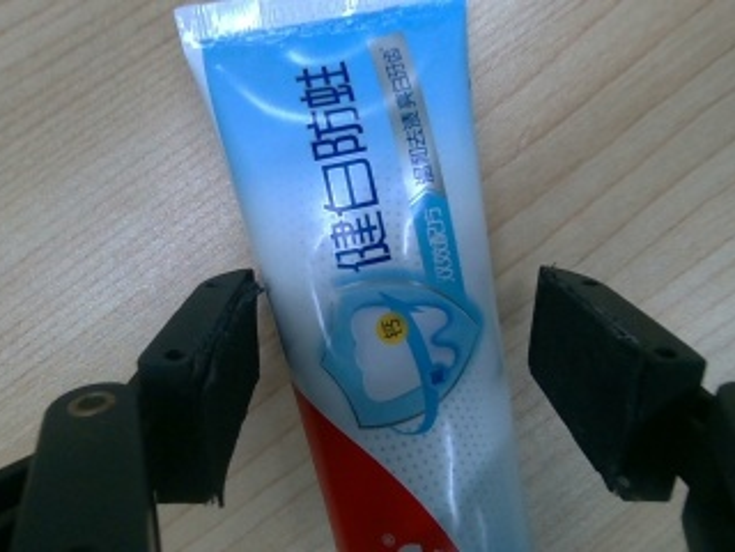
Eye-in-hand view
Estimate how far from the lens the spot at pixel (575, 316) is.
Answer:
It's about 8.2 centimetres away.
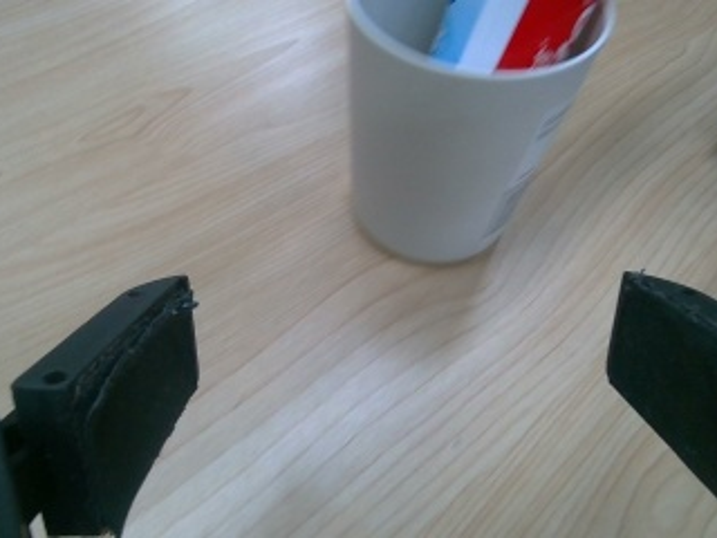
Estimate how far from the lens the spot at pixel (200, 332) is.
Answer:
It's about 18.6 centimetres away.
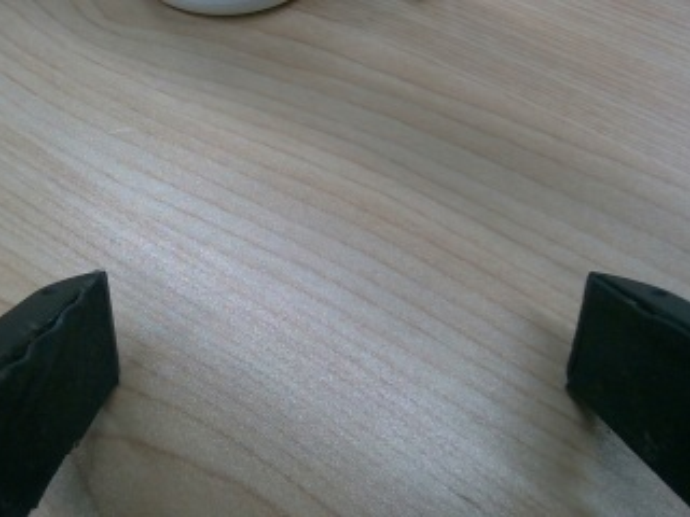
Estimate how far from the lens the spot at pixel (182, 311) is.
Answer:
It's about 9.8 centimetres away.
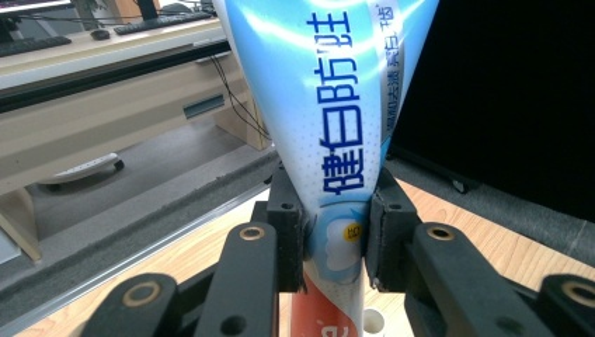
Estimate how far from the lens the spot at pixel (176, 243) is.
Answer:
It's about 45.1 centimetres away.
